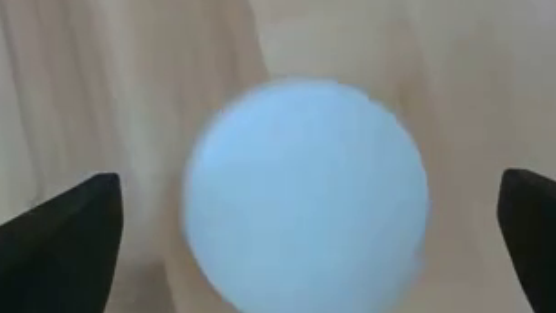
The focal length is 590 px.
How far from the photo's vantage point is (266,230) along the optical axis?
0.108 metres

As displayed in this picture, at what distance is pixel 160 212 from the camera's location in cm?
17.7

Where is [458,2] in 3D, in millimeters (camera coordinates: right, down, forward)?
(52, -45, 169)

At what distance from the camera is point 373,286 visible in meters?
0.108

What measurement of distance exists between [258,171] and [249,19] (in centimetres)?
7.9

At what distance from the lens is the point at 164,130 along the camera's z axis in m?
0.176

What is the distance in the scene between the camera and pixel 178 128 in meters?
0.176

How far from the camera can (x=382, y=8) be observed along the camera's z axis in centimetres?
17.1

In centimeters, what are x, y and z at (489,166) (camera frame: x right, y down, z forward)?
(6.0, 0.3, 17.0)

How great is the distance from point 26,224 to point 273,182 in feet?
0.141

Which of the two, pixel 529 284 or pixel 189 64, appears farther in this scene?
pixel 189 64

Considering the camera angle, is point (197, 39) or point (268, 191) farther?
point (197, 39)

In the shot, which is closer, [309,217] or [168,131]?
[309,217]

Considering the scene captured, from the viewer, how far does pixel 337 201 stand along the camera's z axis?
0.352 feet

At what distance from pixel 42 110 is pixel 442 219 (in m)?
0.124

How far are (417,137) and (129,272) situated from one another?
9.3cm

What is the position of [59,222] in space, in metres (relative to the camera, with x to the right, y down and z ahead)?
(-0.031, 0.009, 0.083)

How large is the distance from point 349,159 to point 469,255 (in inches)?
3.20

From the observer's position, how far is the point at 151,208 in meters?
0.177

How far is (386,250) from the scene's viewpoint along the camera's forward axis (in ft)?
0.351

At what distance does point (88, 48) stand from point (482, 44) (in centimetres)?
11.8
